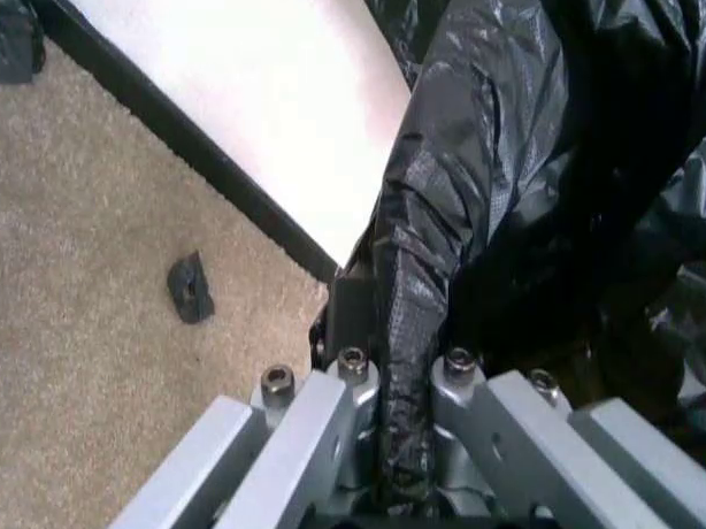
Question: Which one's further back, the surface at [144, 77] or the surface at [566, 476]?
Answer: The surface at [144, 77].

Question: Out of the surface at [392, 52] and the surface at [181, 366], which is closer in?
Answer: The surface at [392, 52].

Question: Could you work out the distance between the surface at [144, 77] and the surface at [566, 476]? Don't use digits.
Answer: Four hundred sixty-nine millimetres.

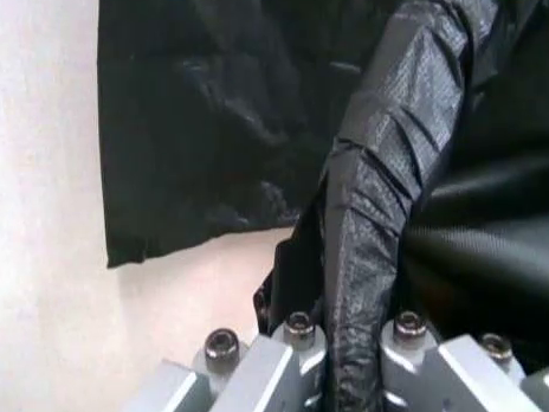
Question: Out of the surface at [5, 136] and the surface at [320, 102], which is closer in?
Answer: The surface at [5, 136].

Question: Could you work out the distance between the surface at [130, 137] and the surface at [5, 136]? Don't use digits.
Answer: Ninety-three millimetres.

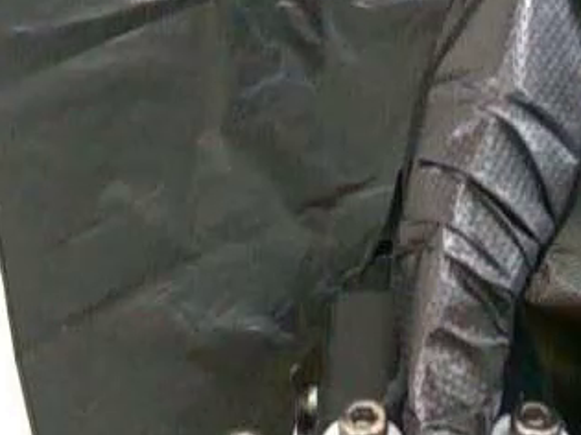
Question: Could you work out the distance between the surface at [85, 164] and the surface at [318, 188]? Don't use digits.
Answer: One hundred twenty-seven millimetres.

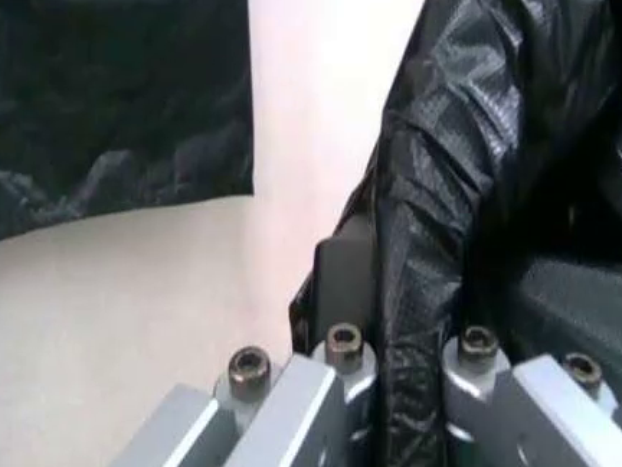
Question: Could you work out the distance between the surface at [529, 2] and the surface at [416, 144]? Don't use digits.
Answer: Forty-three millimetres.

